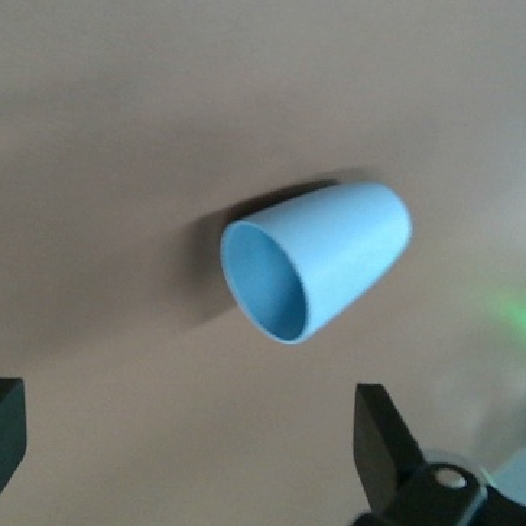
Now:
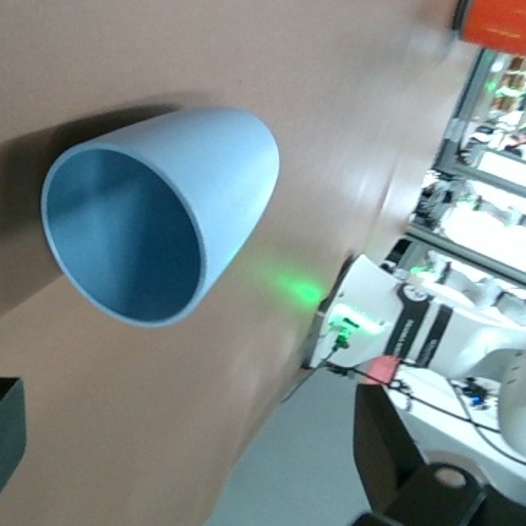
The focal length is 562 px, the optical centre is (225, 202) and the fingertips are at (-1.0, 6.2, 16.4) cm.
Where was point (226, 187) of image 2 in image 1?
[339, 252]
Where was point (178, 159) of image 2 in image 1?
[300, 233]
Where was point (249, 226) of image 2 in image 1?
[366, 281]
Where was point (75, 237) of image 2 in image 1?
[246, 278]
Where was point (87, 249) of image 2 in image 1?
[254, 286]
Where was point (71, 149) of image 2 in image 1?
[233, 224]
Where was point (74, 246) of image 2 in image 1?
[245, 284]
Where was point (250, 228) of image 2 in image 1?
[369, 283]
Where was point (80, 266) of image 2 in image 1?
[249, 298]
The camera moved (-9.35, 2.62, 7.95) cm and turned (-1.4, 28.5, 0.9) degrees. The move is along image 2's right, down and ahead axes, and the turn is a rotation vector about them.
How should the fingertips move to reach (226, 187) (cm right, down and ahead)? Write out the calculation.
Match in image 1: (339, 252)
Lens distortion: small
With the camera's turn undone = (339, 252) rotated by (1.4, -28.5, -0.9) degrees = (54, 239)
Disparity in x = 54 − 226 = -172 px
Pixels from centre = 54 − 225 = -171 px
Depth = (focal length × move right − pixels from centre × move ahead) / disparity = (562 × (-9.35) − (-171) × 7.95) / (-172) = (-5254.7 − (-1359.45)) / (-172) = -3895.25 / (-172) = 22.6 cm
Right of the camera = (x − centre x) × depth / focal length = (226 − 225) × 22.6 / 562 = 0.0 cm
Down from the camera = (y − centre y) × depth / focal length = (187 − 202) × 22.6 / 562 = -0.6 cm
From the fingertips = (right, down, depth) − fingertips = (0.0, -0.6, 22.6) − (-1.0, 6.2, 16.4) = (1.0, -6.8, 6.2) cm
Between the fingers? no
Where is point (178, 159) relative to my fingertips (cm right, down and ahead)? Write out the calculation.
Match in image 1: (300, 233)
Lens distortion: small
With the camera's turn undone = (300, 233) rotated by (1.4, -28.5, -0.9) degrees = (11, 221)
Disparity in x = 11 − 178 = -167 px
Pixels from centre = 11 − 225 = -214 px
Depth = (focal length × move right − pixels from centre × move ahead) / disparity = (562 × (-9.35) − (-214) × 7.95) / (-167) = (-5254.7 − (-1701.3)) / (-167) = -3553.4 / (-167) = 21.3 cm
Right of the camera = (x − centre x) × depth / focal length = (178 − 225) × 21.3 / 562 = -1.8 cm
Down from the camera = (y − centre y) × depth / focal length = (159 − 202) × 21.3 / 562 = -1.6 cm
From the fingertips = (right, down, depth) − fingertips = (-1.8, -1.6, 21.3) − (-1.0, 6.2, 16.4) = (-0.8, -7.8, 4.9) cm
Between the fingers? no
